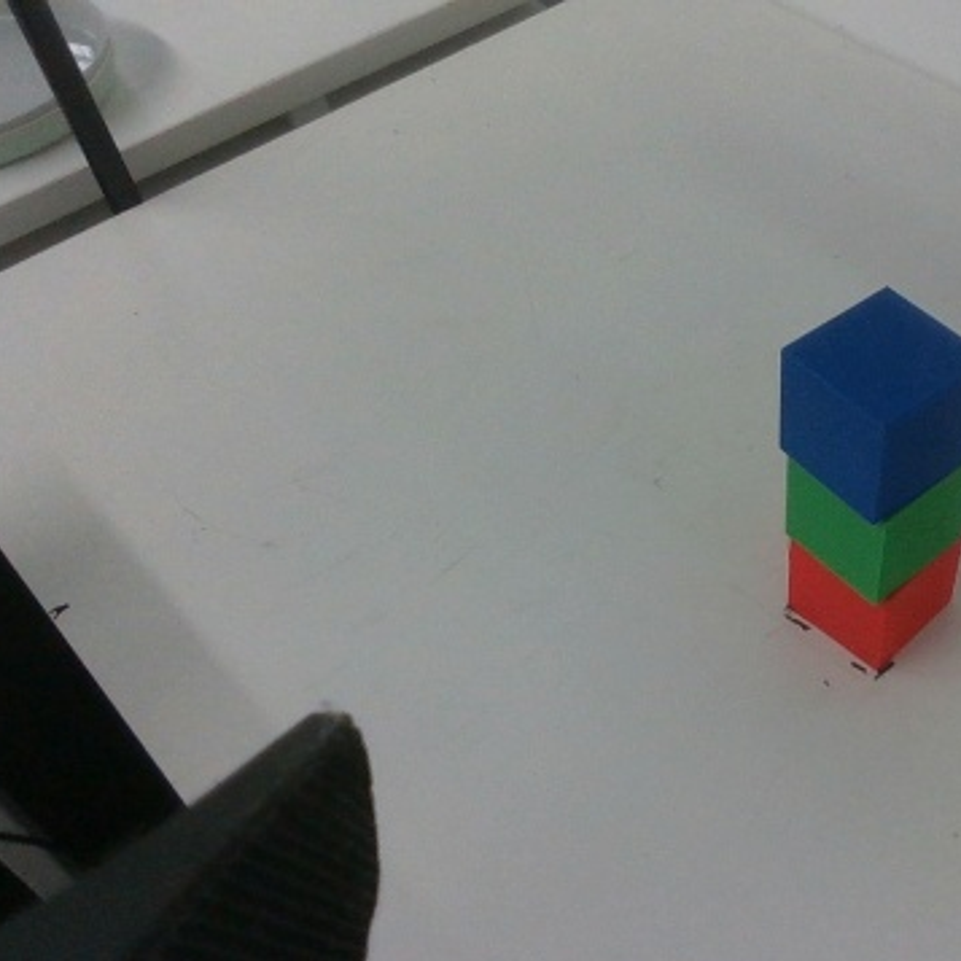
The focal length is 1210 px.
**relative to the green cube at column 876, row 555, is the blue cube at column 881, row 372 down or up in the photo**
Up.

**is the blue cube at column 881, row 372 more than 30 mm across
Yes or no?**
Yes.

